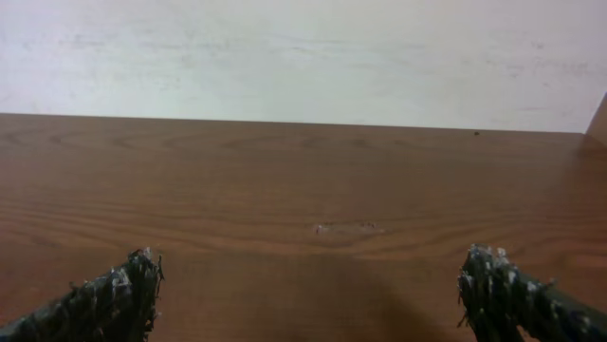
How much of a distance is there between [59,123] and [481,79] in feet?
2.614

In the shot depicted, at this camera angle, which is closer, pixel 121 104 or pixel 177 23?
pixel 177 23

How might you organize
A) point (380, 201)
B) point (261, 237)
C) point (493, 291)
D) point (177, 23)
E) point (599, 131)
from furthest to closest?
point (599, 131), point (177, 23), point (380, 201), point (261, 237), point (493, 291)

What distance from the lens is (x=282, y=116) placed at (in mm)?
605

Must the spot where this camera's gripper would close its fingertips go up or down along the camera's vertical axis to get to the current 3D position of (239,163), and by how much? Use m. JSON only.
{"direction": "up", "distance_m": 0.044}

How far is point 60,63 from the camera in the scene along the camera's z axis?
0.570m

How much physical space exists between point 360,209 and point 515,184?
0.806ft

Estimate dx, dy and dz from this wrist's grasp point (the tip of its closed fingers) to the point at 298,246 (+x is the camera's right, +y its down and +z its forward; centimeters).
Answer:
(-0.2, 4.8, 23.7)

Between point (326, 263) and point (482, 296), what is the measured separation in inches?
9.59

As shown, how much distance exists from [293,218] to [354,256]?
8.6 cm

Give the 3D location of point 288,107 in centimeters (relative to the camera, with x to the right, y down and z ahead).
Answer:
(-2.3, -11.9, 59.6)

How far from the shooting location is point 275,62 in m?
0.556

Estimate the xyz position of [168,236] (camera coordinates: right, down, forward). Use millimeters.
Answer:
(-147, 73, 340)

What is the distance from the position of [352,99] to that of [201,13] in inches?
11.99

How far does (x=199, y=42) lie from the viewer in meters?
0.543

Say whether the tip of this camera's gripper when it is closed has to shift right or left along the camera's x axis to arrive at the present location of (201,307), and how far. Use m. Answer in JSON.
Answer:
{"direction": "left", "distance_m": 0.086}

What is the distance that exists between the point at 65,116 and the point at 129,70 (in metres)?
0.176

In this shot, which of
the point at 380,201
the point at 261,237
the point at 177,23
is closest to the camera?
the point at 261,237

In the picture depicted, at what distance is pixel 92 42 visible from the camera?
0.550 metres

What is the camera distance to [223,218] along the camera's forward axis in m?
0.367

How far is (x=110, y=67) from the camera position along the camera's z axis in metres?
0.571

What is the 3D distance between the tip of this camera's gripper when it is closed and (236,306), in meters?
0.202

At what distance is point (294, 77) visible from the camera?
56.8 centimetres

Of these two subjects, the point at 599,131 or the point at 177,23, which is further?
the point at 599,131

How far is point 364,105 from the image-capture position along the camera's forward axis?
59.0cm

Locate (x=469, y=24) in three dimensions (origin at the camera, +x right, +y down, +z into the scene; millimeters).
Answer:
(286, -246, 516)
